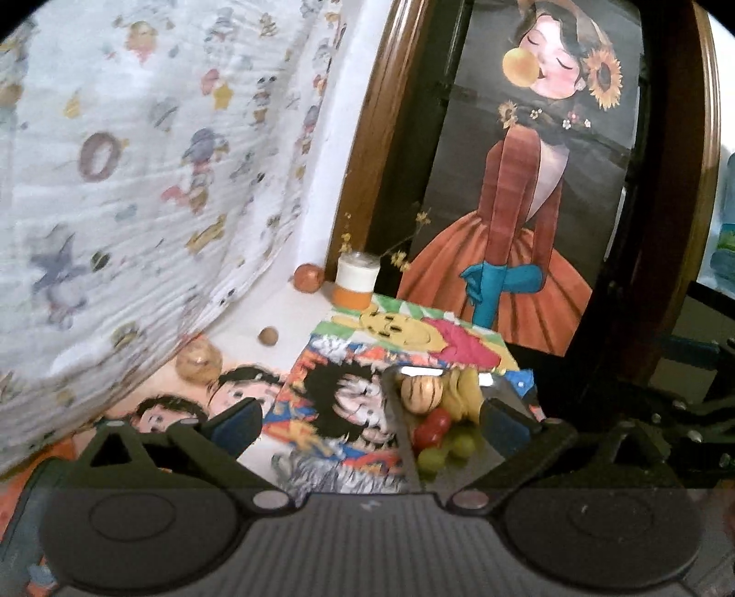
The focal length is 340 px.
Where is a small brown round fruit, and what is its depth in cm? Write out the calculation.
Position in the image: (307, 276)
Edges: (293, 278), (324, 278)
Apparent size = 324 - 293 = 31 px
Physical size ~ 6.5 cm
Distance = focal length * physical size / apparent size = 340 * 6.5 / 31 = 71.3 cm
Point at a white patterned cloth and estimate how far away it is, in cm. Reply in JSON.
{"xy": [156, 127], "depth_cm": 19.2}
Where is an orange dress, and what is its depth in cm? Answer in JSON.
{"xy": [542, 320], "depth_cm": 95.4}
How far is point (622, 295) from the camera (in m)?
0.87
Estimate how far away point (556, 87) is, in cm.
71.2
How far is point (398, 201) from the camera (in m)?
0.90
